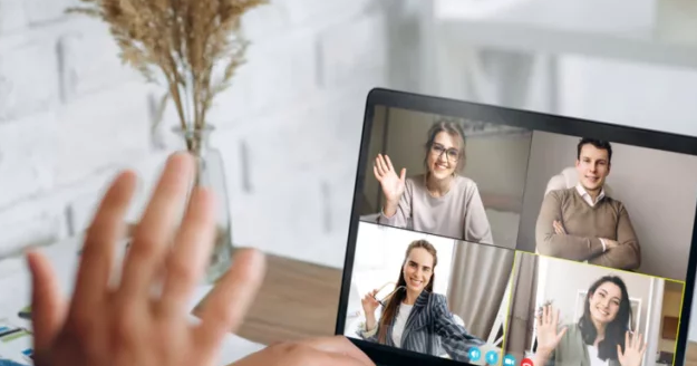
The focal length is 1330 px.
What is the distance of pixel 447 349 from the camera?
3.77 feet

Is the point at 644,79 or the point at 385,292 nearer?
the point at 385,292

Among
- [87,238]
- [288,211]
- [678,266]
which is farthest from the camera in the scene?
[288,211]

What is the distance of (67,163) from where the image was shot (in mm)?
1622

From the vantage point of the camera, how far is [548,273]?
1098mm

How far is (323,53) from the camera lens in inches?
81.6

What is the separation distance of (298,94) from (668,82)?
1012 millimetres

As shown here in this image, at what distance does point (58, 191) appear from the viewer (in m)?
1.62

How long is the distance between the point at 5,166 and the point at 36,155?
0.05 metres

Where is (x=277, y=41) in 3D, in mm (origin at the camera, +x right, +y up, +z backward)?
(-105, 208, -1965)

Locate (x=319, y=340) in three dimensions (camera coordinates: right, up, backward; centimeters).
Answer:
(-2, -13, -112)

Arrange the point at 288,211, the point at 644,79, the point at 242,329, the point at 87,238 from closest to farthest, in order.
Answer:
the point at 87,238
the point at 242,329
the point at 288,211
the point at 644,79

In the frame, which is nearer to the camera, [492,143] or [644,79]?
[492,143]

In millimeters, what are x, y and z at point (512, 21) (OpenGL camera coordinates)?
(267, 263, -2198)

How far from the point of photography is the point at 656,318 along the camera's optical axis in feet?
3.49

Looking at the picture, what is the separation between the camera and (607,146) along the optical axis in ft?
3.57

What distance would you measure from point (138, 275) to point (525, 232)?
524mm

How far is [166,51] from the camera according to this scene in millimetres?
1428

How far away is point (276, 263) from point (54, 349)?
0.84 meters

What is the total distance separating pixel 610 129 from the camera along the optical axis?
3.56 feet

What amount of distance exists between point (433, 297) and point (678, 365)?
214 millimetres

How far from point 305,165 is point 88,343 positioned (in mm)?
1444

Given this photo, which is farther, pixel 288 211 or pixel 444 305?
pixel 288 211
